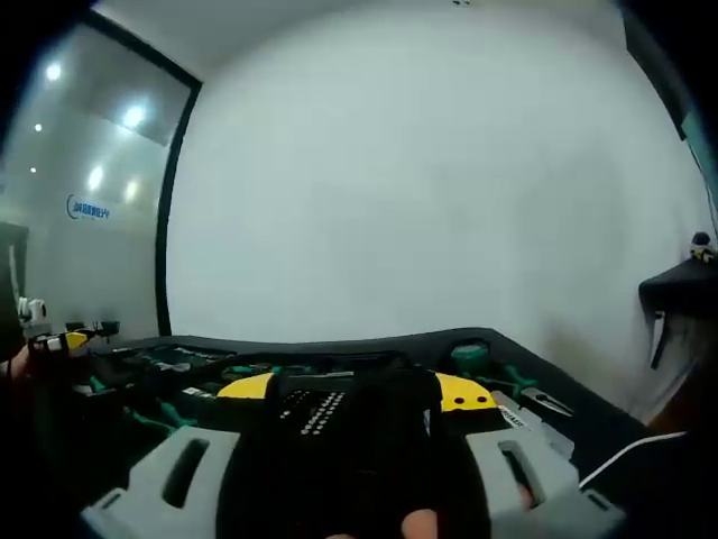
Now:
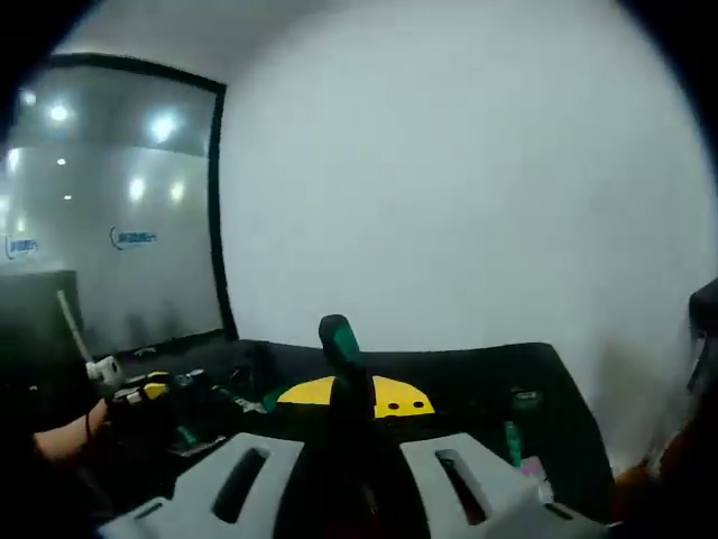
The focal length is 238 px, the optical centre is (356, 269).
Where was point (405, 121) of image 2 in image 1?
[356, 126]
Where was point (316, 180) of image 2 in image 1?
[267, 173]
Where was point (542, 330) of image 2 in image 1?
[481, 318]
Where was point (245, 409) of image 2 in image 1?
[165, 368]
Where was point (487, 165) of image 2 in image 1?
[425, 165]
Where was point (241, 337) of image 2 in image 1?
[175, 333]
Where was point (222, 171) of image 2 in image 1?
[180, 163]
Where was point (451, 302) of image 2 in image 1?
[386, 290]
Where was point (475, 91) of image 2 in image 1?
[423, 104]
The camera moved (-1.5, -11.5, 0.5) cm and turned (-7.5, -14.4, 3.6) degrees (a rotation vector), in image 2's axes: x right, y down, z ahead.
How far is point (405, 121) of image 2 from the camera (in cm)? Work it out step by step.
In image 1: (356, 126)
Lens distortion: too large to triangulate
Estimated depth ≈ 55.3 cm
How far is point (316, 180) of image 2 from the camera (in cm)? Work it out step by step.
In image 1: (267, 173)
Lens distortion: too large to triangulate
Estimated depth ≈ 71.6 cm
